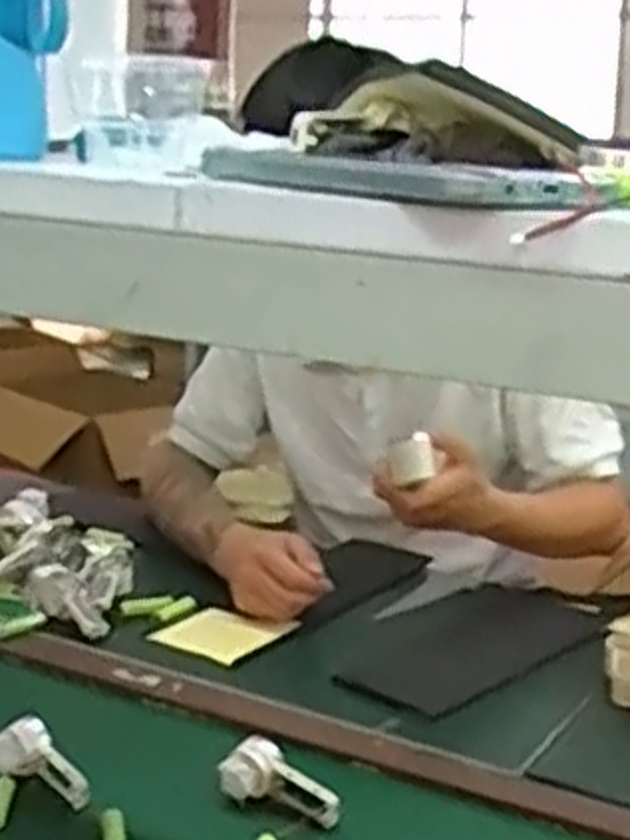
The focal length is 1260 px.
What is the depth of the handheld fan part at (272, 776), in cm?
90.1
